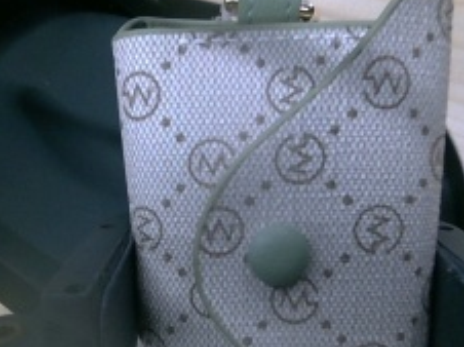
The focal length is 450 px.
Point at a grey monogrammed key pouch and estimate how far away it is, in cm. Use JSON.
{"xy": [282, 116], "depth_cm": 7.2}
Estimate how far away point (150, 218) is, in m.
0.08
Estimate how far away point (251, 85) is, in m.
0.07
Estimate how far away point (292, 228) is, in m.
0.07
